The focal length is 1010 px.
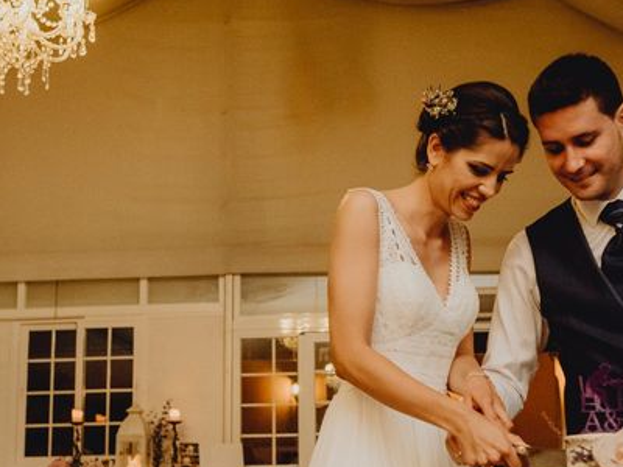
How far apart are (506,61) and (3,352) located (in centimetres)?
434

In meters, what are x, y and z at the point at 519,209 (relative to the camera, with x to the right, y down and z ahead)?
(1.48, -0.17, 7.18)

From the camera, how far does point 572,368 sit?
2.15 metres

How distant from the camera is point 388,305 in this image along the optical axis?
7.65ft

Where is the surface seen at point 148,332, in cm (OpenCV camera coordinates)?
(-121, 73, 752)

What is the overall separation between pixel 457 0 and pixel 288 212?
202 centimetres

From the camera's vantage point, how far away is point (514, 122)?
2280mm

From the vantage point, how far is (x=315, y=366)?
7.32m

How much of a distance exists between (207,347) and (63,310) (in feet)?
3.83

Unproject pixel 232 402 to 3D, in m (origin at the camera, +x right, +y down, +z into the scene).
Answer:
(-0.57, 1.22, 7.28)

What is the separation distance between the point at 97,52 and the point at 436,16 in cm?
264

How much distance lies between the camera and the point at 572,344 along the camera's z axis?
6.95 feet

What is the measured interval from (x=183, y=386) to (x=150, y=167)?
1.67 metres

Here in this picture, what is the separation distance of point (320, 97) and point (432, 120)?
527 centimetres

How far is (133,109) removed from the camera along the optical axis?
7812 mm

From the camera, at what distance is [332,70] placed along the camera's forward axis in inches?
300

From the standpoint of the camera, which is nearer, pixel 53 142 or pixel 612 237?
pixel 612 237

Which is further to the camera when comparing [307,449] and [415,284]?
[307,449]

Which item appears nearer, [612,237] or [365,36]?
[612,237]

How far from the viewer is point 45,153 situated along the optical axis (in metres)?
7.81

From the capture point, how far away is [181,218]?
7.58 metres
